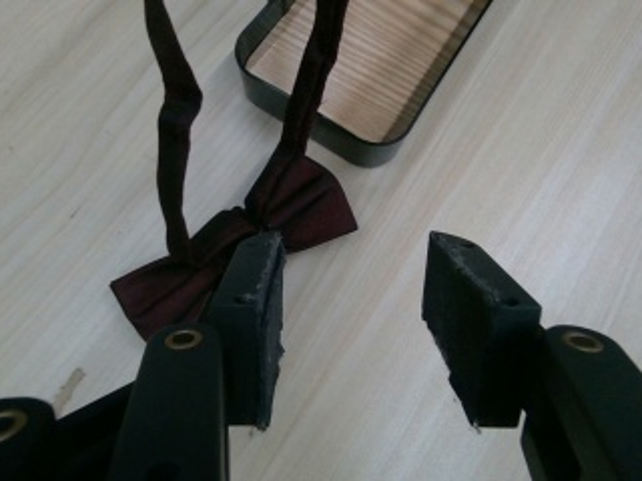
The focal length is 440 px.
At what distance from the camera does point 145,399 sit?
5.7 centimetres

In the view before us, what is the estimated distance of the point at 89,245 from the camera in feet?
0.72

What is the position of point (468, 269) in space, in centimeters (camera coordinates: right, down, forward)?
(2.8, 0.6, 8.4)

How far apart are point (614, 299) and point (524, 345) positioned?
198 millimetres

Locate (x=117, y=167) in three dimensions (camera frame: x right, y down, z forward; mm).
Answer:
(-108, -39, 230)

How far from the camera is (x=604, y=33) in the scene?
26.8 cm

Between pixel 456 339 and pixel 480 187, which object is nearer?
pixel 456 339

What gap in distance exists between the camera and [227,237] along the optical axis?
21.5 centimetres

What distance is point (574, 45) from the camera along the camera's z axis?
0.27m

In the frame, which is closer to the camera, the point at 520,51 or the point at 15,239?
the point at 15,239

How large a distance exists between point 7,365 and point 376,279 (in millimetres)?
184

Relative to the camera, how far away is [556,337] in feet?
0.23

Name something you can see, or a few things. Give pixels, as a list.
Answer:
- dark maroon bow tie [297,201]

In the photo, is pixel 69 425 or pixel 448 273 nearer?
pixel 69 425

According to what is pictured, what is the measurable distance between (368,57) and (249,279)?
0.20 m

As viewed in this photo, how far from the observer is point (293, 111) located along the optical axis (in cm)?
17.7

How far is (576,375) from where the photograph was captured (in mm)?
60

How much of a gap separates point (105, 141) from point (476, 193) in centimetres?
20.3
